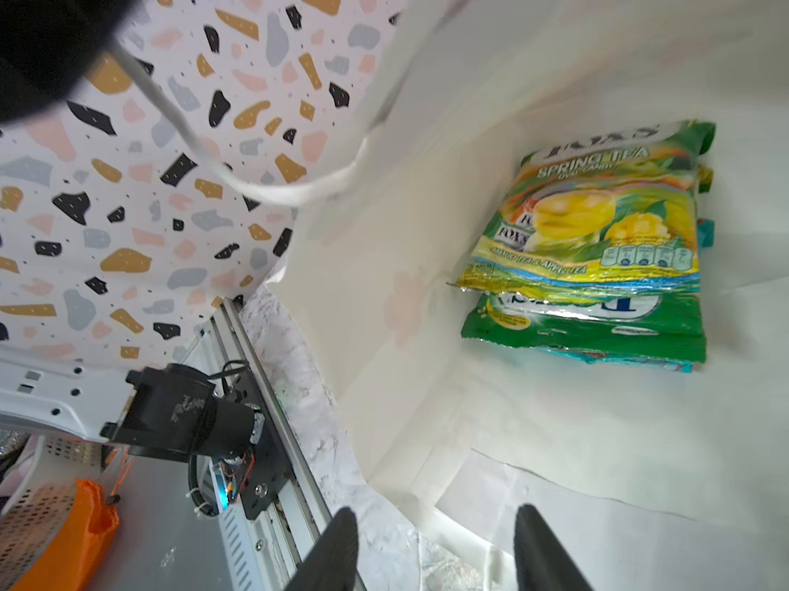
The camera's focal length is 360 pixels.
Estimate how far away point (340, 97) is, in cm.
65.4
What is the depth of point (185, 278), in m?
0.63
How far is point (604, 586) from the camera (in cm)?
21.4
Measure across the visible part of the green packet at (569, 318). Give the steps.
Real size ≈ 13.8 cm
Opposite edges: (470, 312), (702, 328)
Size in pixels = √((702 − 470)² + (328 − 312)²) = 233 px
